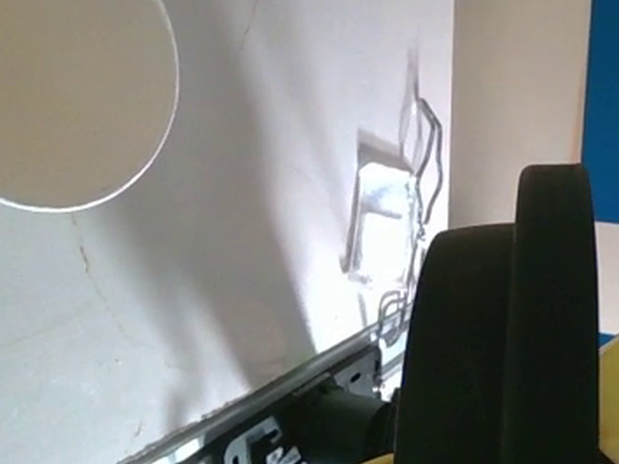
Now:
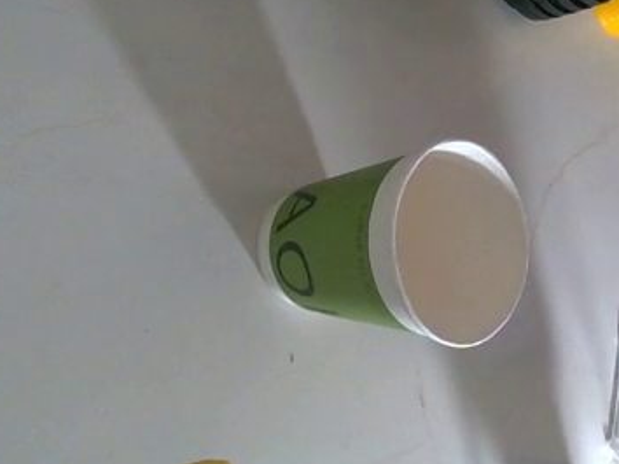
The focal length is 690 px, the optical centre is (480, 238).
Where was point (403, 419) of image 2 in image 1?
[54, 280]
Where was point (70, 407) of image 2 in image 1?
out of view
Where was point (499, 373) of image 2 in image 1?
[199, 213]
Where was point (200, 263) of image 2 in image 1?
out of view
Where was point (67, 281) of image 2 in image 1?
out of view
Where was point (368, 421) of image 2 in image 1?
out of view
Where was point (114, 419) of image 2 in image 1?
out of view
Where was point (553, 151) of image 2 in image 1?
out of view
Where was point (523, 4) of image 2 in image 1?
out of view
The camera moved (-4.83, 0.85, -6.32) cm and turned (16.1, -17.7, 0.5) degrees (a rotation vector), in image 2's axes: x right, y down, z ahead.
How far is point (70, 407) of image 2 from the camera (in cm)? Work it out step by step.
Match in image 1: out of view, so can't triangulate
Depth by eye ≈ 27.0 cm
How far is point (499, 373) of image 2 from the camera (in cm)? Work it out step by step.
Match in image 1: (199, 213)
Lens distortion: small
Corrected for the turn = (199, 213) rotated by (-16.1, 17.7, -0.5) degrees = (424, 408)
Parallax in x = 424 − 499 = -75 px
Pixels from centre = 424 − 480 = -56 px
Depth = (focal length × move right − pixels from centre × move ahead) ÷ parallax = (690 × (-4.83) − (-56) × (-6.32)) ÷ (-75) = (-3332.7 − 353.92) ÷ (-75) = -3686.62 ÷ (-75) = 49.2 cm
